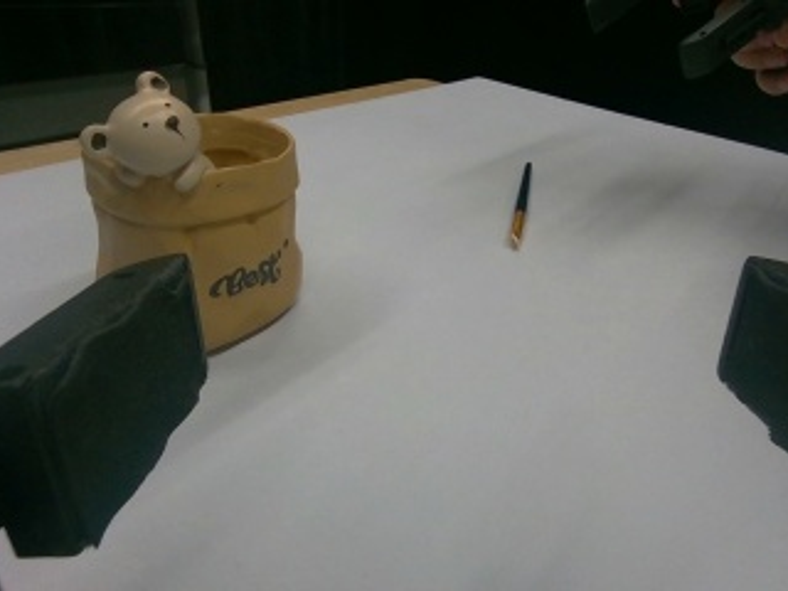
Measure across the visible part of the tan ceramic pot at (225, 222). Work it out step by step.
Real span: about 7.3 cm
Opposite edges: (99, 246), (294, 223)
Apparent span = sqrt((294 - 99)^2 + (246 - 223)^2) = 196 px
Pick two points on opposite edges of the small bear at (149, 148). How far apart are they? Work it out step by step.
Real span: about 3.2 cm
Opposite edges: (119, 177), (191, 109)
Apparent span = sqrt((191 - 119)^2 + (177 - 109)^2) = 99 px
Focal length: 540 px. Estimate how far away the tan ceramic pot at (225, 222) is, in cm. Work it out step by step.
Distance = focal length * real span / apparent span = 540 * 7.3 / 196 = 20.1 cm
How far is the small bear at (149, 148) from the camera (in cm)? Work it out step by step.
Distance = focal length * real span / apparent span = 540 * 3.2 / 99 = 17.5 cm
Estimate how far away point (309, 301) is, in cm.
25.8
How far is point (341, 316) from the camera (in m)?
0.25
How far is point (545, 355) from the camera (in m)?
0.24
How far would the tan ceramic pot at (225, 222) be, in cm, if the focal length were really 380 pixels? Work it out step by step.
Distance = focal length * real span / apparent span = 380 * 7.3 / 196 = 14.2 cm
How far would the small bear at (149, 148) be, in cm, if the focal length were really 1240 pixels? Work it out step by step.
Distance = focal length * real span / apparent span = 1240 * 3.2 / 99 = 40.1 cm
